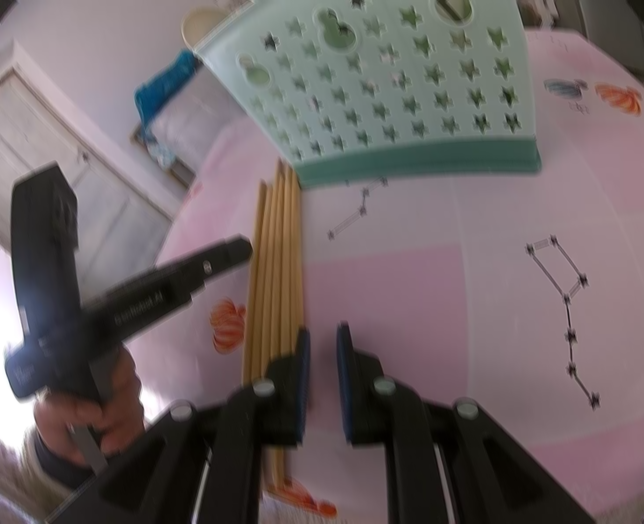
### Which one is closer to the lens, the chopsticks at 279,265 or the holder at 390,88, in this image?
The holder.

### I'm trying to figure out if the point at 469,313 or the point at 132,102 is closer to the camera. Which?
The point at 469,313.

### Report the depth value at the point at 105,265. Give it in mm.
1314 millimeters.

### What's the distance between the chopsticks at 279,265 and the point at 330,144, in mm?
87 millimeters.

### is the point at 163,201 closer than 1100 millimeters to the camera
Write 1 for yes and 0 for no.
0

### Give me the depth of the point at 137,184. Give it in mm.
1377 millimeters.

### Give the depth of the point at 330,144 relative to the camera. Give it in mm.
170 millimeters.

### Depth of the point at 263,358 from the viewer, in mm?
139 millimeters.

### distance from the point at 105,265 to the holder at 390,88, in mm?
1848 millimeters.

